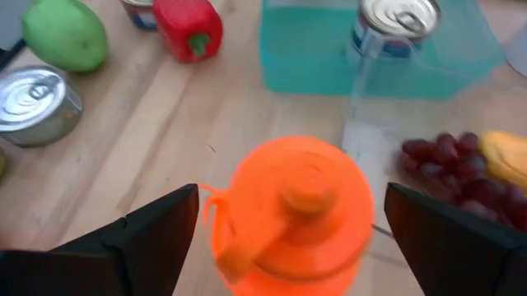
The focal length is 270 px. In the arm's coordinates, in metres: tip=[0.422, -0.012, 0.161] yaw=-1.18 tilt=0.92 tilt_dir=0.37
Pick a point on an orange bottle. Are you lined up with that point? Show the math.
Orange bottle: at (293, 218)
Where the gripper would land if it went straight down: (290, 194)
Error right in the image ≈ -0.002 m
Error up in the image ≈ -0.016 m
Image right, in the arm's axes = (cos(yaw), sin(yaw)) = (cos(-1.18), sin(-1.18)) = (0.381, -0.925)
Image up, in the arm's axes = (-sin(yaw), cos(yaw)) = (0.925, 0.381)
Move = error right × image right + error up × image up = -0.002 × (0.381, -0.925) + (-0.016) × (0.925, 0.381) = (-0.016, -0.004) m
Goal = tip + move = (0.422, -0.012) + (-0.016, -0.004) = (0.406, -0.016) m
Distance to move = √((-0.016)² + (-0.004)²) = 0.016 m
Lined up (within 0.02 m)? 0.016 < 0.02, so yes
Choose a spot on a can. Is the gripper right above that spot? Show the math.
Can: at (41, 103)
Where the gripper would land if it went straight down: (290, 194)
Error right in the image ≈ -0.236 m
Error up in the image ≈ 0.143 m
Image right, in the arm's axes = (cos(yaw), sin(yaw)) = (cos(-1.18), sin(-1.18)) = (0.381, -0.925)
Image up, in the arm's axes = (-sin(yaw), cos(yaw)) = (0.925, 0.381)
Move = error right × image right + error up × image up = -0.236 × (0.381, -0.925) + 0.143 × (0.925, 0.381) = (0.042, 0.273) m
Goal = tip + move = (0.422, -0.012) + (0.042, 0.273) = (0.464, 0.261) m
Distance to move = √(0.042² + 0.273²) = 0.276 m
Lined up (within 0.02 m)? 0.276 ≥ 0.02, so no
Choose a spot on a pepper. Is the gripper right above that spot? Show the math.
Pepper: at (189, 20)
Where the gripper would land if it went straight down: (290, 194)
Error right in the image ≈ -0.092 m
Error up in the image ≈ 0.237 m
Image right, in the arm's axes = (cos(yaw), sin(yaw)) = (cos(-1.18), sin(-1.18)) = (0.381, -0.925)
Image up, in the arm's axes = (-sin(yaw), cos(yaw)) = (0.925, 0.381)
Move = error right × image right + error up × image up = -0.092 × (0.381, -0.925) + 0.237 × (0.925, 0.381) = (0.184, 0.175) m
Goal = tip + move = (0.422, -0.012) + (0.184, 0.175) = (0.606, 0.163) m
Distance to move = √(0.184² + 0.175²) = 0.254 m
Lined up (within 0.02 m)? 0.254 ≥ 0.02, so no
